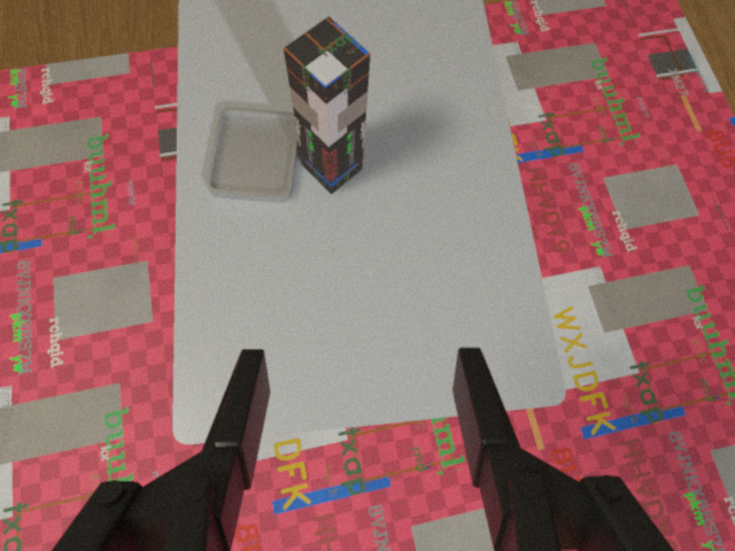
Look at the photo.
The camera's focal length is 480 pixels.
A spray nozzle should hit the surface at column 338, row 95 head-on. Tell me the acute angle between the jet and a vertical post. approx. 90°
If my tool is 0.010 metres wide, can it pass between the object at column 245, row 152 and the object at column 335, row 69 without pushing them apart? no
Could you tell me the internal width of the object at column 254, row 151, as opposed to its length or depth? approx. 0.076 metres
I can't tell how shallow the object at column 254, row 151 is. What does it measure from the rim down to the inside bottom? approx. 0.008 metres
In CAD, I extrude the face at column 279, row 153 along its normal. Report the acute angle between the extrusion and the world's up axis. approx. 0°
